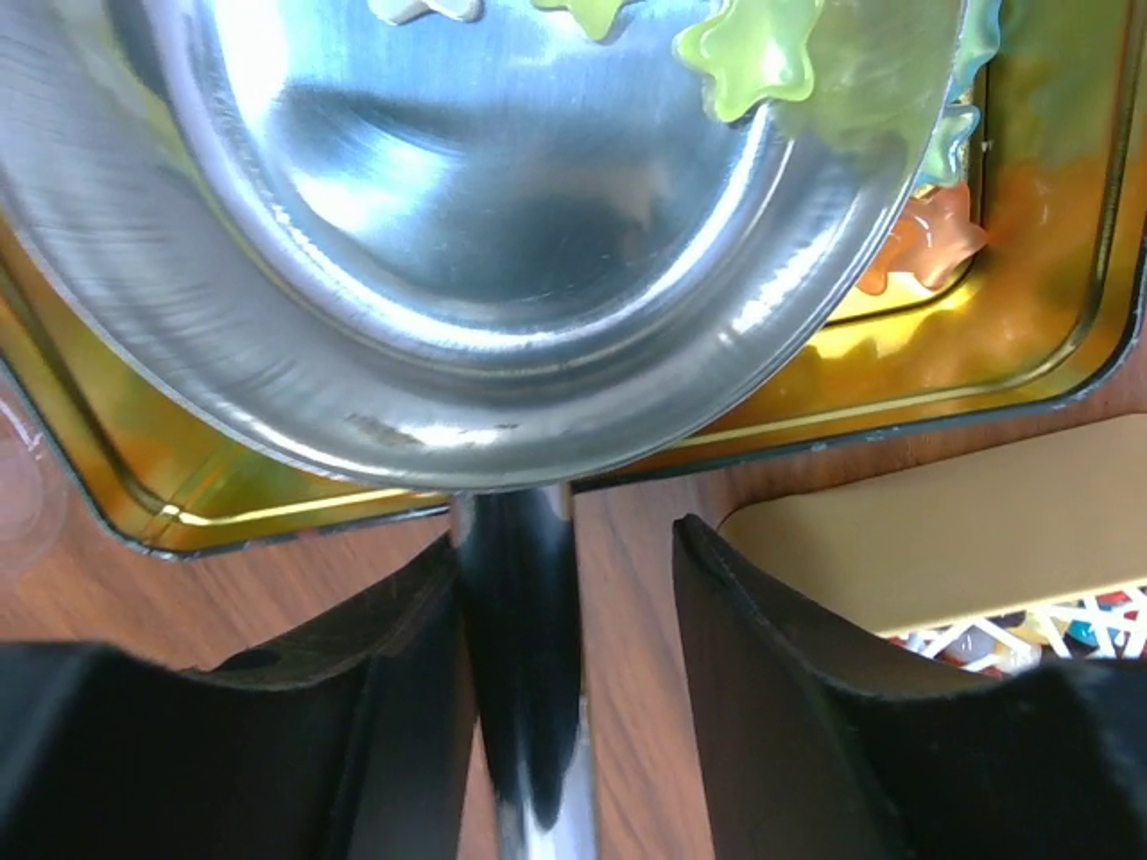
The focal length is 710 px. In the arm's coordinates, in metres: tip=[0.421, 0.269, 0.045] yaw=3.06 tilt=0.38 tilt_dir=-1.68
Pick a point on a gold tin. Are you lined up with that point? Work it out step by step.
Gold tin: at (1029, 330)
Going straight down, the gripper lands at: (581, 526)
Gap right in the image ≈ 0.082 m
Gap up in the image ≈ 0.044 m
Image right, in the arm's axes = (cos(yaw), sin(yaw)) = (cos(3.06), sin(3.06)) = (-0.997, 0.082)
Image up, in the arm's axes = (-sin(yaw), cos(yaw)) = (-0.082, -0.997)
Move = gap right × image right + gap up × image up = 0.082 × (-0.997, 0.082) + 0.044 × (-0.082, -0.997) = (-0.085, -0.037) m
Target = tip + move = (0.421, 0.269) + (-0.085, -0.037) = (0.336, 0.232) m
Length of the move = √((-0.085)² + (-0.037)²) = 0.093 m
Lined up (within 0.02 m)? 0.093 ≥ 0.02, so no
